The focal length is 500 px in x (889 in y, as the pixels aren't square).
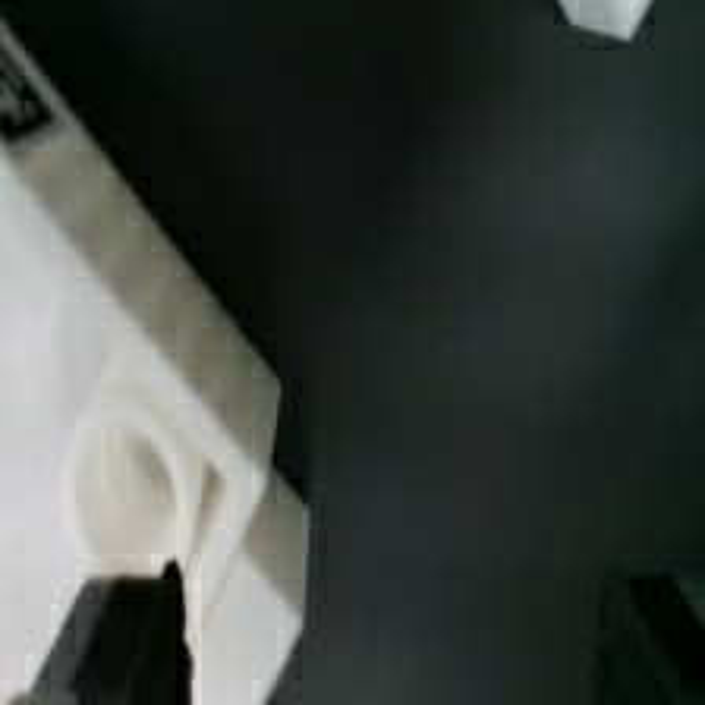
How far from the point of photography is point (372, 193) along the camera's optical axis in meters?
0.142

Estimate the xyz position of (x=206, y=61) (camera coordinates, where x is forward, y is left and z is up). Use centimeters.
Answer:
(13.3, 4.0, 4.3)

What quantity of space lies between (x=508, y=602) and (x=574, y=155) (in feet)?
0.288

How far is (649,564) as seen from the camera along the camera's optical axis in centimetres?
17.3

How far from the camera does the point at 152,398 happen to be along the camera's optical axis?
122 mm

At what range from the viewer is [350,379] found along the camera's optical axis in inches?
6.08

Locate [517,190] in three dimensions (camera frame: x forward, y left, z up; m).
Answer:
(0.144, -0.046, 0.025)

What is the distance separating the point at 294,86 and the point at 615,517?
0.131m

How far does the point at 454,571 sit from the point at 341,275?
7.2 centimetres

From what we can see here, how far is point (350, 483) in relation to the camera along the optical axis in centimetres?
16.3

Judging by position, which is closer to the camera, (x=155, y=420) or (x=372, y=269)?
(x=155, y=420)

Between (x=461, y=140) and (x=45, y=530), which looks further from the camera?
(x=45, y=530)

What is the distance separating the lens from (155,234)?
0.139 m

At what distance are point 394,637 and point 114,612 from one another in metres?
0.120

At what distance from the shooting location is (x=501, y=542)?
169mm

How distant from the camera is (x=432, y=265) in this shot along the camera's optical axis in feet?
0.484

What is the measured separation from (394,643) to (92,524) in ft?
0.330

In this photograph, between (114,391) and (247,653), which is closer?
(114,391)

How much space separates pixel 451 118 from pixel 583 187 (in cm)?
4.1

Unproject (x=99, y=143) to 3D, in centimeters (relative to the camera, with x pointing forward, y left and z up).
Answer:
(13.7, 7.1, 3.1)

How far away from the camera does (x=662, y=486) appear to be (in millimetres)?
167
